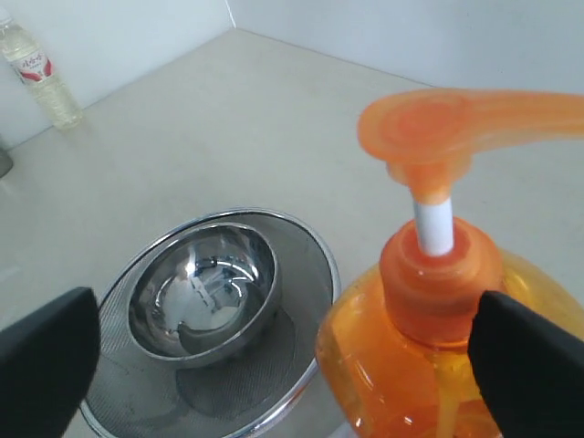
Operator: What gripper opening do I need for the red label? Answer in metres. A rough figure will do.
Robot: About 0.06 metres.
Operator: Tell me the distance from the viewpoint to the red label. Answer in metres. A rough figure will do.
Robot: Around 0.81 metres.
